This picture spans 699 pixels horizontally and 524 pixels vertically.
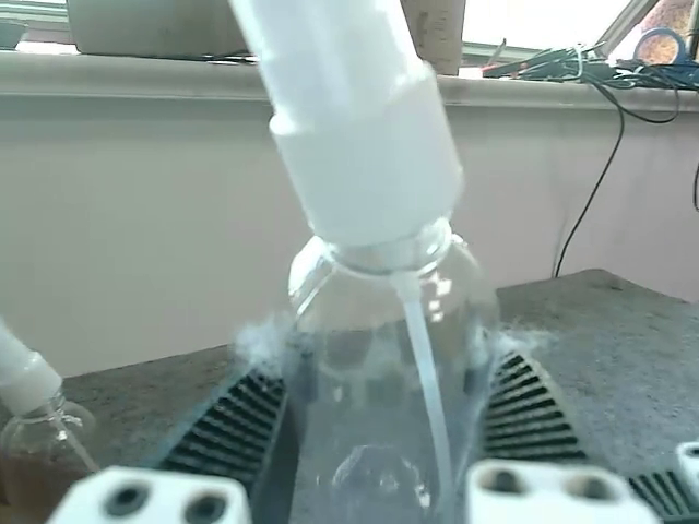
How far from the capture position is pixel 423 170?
0.092 metres

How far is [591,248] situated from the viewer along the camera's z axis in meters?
0.693

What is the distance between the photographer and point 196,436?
0.091 metres

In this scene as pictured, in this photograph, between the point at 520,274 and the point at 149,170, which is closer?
the point at 149,170

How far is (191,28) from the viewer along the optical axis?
363mm

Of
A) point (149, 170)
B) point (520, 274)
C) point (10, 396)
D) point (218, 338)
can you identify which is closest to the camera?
point (10, 396)

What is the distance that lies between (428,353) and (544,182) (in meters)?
0.578

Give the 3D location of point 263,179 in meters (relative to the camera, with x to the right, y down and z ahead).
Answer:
(-0.079, -0.075, 0.453)

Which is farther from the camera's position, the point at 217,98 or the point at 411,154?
the point at 217,98

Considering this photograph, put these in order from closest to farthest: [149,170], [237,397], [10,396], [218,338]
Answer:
1. [237,397]
2. [10,396]
3. [149,170]
4. [218,338]

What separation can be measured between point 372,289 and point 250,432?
1.46 inches

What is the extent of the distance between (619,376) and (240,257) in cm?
35.6

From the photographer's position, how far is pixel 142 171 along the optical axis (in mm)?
404

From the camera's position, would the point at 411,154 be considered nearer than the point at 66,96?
Yes

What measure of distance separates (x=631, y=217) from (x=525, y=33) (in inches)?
12.03

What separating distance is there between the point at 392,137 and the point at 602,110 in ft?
2.116

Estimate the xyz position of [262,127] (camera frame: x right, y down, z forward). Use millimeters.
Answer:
(-77, -118, 436)

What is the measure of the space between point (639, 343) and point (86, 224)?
51.7 cm

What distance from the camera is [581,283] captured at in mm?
649

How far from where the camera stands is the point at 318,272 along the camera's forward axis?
0.105 metres

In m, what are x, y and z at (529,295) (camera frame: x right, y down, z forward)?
(0.222, 0.043, 0.612)

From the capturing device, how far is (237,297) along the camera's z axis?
481 mm

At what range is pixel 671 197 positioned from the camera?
0.727m
